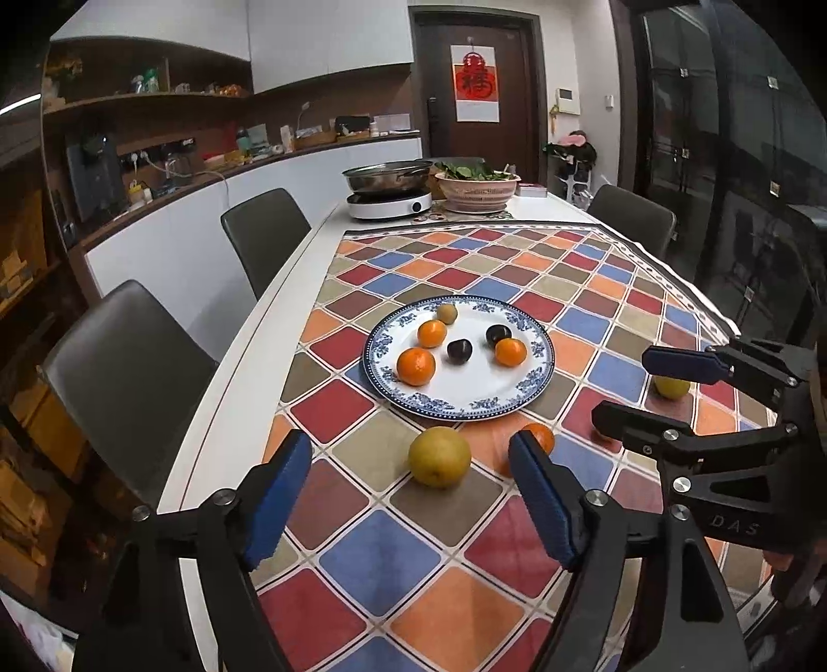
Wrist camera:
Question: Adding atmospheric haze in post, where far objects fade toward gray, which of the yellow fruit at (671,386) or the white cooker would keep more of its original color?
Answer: the yellow fruit

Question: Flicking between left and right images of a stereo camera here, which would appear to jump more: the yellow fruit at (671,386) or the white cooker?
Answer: the yellow fruit

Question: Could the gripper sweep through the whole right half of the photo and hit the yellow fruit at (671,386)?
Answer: yes

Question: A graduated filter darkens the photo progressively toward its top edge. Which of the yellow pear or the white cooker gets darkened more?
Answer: the white cooker

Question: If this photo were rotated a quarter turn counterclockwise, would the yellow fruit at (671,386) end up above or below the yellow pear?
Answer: above

